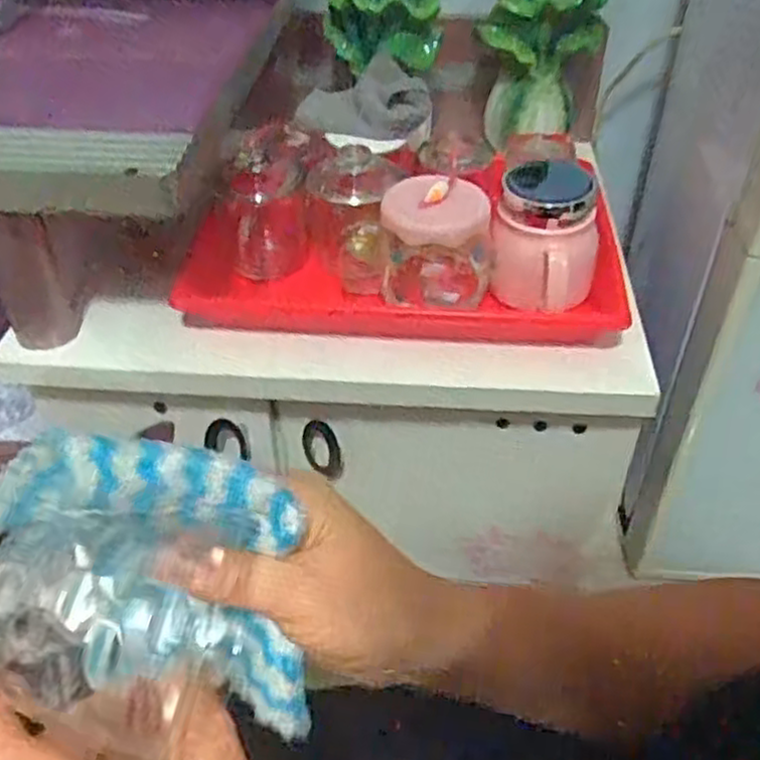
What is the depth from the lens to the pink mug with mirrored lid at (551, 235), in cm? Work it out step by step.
Opposite edges: (549, 160), (548, 312)
True size across the line of sight ≈ 12.3 cm
Size in pixels = √((549 − 548)² + (312 − 160)²) = 152 px
Focal length ≈ 760 px
Depth = focal length × true size / size in pixels = 760 × 12.3 / 152 = 61.5 cm
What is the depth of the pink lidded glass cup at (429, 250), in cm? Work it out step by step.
Opposite edges: (435, 174), (435, 308)
True size across the line of sight ≈ 10.8 cm
Size in pixels = 308 − 174 = 134 px
Depth = focal length × true size / size in pixels = 760 × 10.8 / 134 = 61.3 cm
